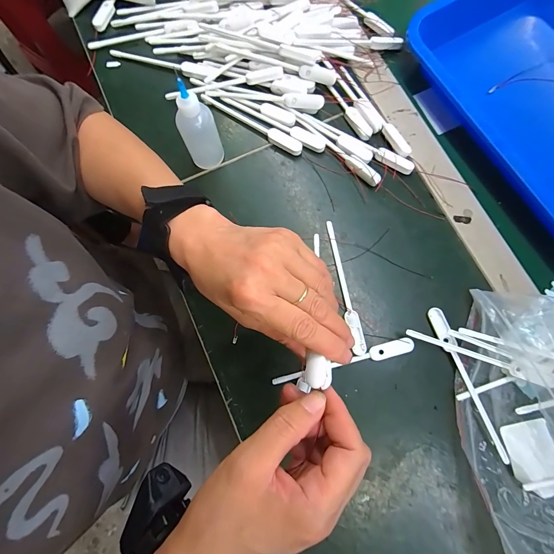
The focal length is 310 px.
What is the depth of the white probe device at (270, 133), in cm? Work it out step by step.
Opposite edges: (201, 96), (301, 151)
Real size ≈ 13.9 cm
Apparent size = √((301 − 201)² + (151 − 96)²) = 114 px
Depth = focal length × real size ÷ apparent size = 310 × 13.9 ÷ 114 = 37.8 cm
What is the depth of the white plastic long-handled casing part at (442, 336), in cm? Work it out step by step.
Opposite edges: (431, 308), (504, 463)
Real size ≈ 16.4 cm
Apparent size = √((504 − 431)² + (463 − 308)²) = 171 px
Depth = focal length × real size ÷ apparent size = 310 × 16.4 ÷ 171 = 29.7 cm
